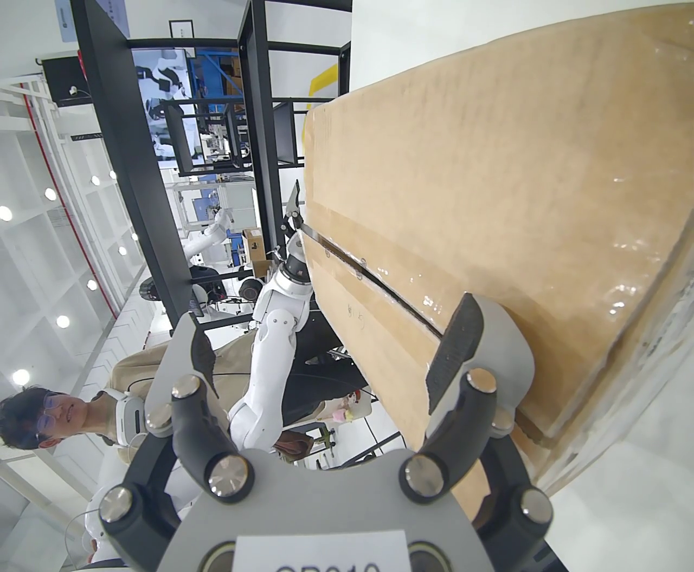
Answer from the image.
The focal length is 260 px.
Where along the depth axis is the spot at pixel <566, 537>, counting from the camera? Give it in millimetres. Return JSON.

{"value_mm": 241}

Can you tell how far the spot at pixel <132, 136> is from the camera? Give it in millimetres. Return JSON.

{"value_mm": 598}

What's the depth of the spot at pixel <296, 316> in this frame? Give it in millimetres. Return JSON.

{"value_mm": 504}

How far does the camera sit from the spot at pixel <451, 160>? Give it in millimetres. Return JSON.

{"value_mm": 100}

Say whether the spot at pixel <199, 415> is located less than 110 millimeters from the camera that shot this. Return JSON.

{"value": true}

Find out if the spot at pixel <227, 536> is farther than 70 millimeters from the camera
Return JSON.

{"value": false}

